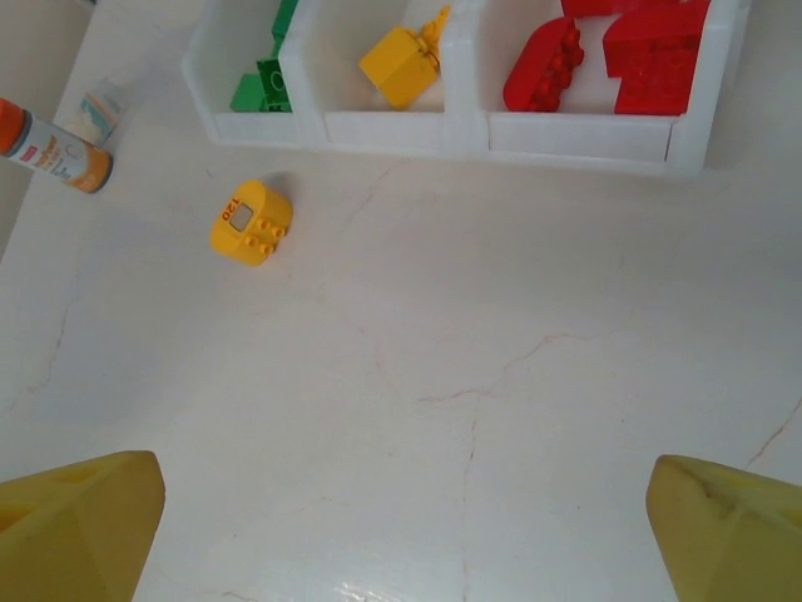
**Question:** How much approach distance remains between the fingertips and the white tray at (589, 136)? Tell me briefly.
**Answer:** Close to 18.4 centimeters.

**Question:** In the end effector frame, what up/down move lines me up with the white tray at (589, 136)? Answer in a sentence.
**Answer:** The white tray at (589, 136) is 3.6 centimeters up.

**Question:** How far does the white tray at (589, 136) sit to either side of the jaws? Tell me briefly.
**Answer:** Maybe 9.1 centimeters to the right.

